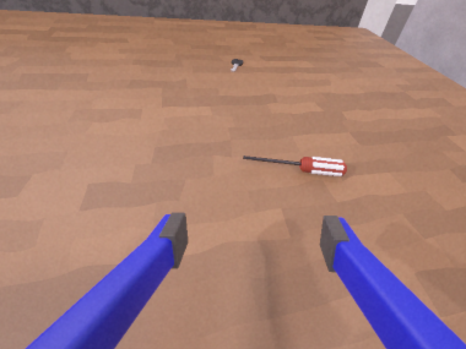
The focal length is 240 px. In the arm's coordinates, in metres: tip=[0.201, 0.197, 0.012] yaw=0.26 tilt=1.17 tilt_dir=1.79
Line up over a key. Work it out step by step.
Key: pixel (236, 64)
Spot straight below the gripper: (245, 269)
Error right in the image ≈ -0.028 m
Error up in the image ≈ 0.307 m
Image right, in the arm's axes = (cos(yaw), sin(yaw)) = (cos(0.26), sin(0.26)) = (0.966, 0.257)
Image up, in the arm's axes = (-sin(yaw), cos(yaw)) = (-0.257, 0.966)
Move = error right * image right + error up * image up = -0.028 * (0.966, 0.257) + 0.307 * (-0.257, 0.966) = (-0.106, 0.289) m
New position = tip + move = (0.201, 0.197) + (-0.106, 0.289) = (0.095, 0.486) m
Distance to move = sqrt((-0.106)^2 + 0.289^2) = 0.308 m
Lined up already (within 0.02 m)? 0.308 >= 0.02, so no
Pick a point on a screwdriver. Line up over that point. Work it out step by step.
Screwdriver: pixel (312, 164)
Spot straight below the gripper: (245, 269)
Error right in the image ≈ 0.057 m
Error up in the image ≈ 0.088 m
Image right, in the arm's axes = (cos(yaw), sin(yaw)) = (cos(0.26), sin(0.26)) = (0.966, 0.257)
Image up, in the arm's axes = (-sin(yaw), cos(yaw)) = (-0.257, 0.966)
Move = error right * image right + error up * image up = 0.057 * (0.966, 0.257) + 0.088 * (-0.257, 0.966) = (0.032, 0.100) m
New position = tip + move = (0.201, 0.197) + (0.032, 0.100) = (0.233, 0.297) m
Distance to move = sqrt(0.032^2 + 0.100^2) = 0.105 m
Lined up already (within 0.02 m)? 0.105 >= 0.02, so no
